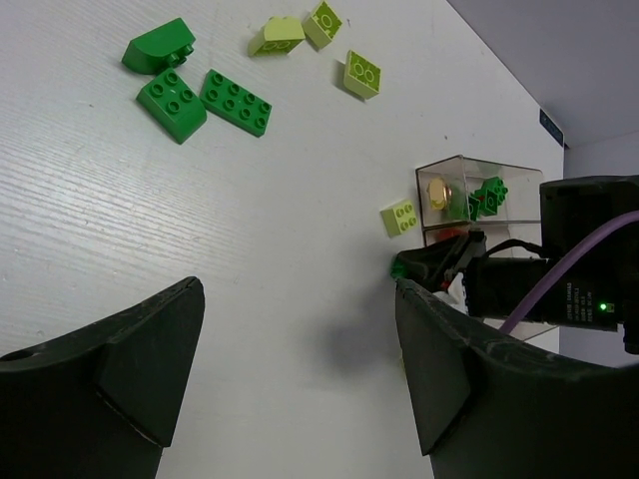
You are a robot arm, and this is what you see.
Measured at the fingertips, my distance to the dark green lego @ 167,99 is 22.2 cm.
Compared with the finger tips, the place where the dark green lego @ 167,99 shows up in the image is higher.
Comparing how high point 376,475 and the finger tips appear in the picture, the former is lower.
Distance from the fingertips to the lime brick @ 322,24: 34.5 cm.
